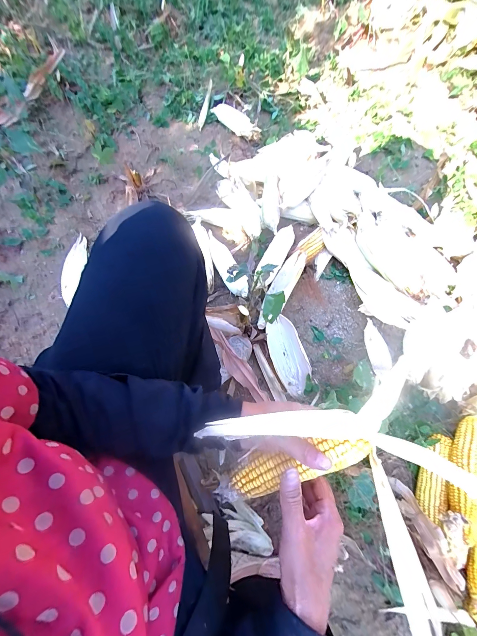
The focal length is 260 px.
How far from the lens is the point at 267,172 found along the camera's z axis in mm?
788

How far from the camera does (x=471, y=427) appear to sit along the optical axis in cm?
52.4

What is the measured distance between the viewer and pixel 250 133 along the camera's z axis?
92.7 centimetres

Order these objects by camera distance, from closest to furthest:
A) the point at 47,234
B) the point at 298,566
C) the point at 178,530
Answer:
the point at 298,566
the point at 178,530
the point at 47,234

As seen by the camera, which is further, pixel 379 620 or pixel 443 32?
pixel 443 32

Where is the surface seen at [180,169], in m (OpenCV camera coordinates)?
(-0.194, -0.497, 0.885)

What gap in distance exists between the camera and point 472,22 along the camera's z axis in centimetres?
111.9

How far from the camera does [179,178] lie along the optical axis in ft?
2.884

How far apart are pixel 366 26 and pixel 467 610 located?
185.9 cm

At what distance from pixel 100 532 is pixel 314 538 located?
20.1 cm

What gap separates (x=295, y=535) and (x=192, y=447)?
0.137 meters

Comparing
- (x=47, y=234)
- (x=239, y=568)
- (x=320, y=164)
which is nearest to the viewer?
(x=239, y=568)

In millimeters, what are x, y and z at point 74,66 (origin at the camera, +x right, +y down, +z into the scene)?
(-693, -1062, 1115)

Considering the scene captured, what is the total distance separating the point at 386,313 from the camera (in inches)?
25.32

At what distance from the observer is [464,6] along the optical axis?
109.1 cm

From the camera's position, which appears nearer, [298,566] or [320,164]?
[298,566]

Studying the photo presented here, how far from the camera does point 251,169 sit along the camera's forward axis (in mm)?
818

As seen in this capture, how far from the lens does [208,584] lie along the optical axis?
28.5cm

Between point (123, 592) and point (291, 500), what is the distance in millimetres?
156

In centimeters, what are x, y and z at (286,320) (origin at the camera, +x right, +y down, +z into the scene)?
(12.2, 0.7, 66.7)

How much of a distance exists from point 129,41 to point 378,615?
2111 mm

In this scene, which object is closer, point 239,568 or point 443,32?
point 239,568

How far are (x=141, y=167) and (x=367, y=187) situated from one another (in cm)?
73.6
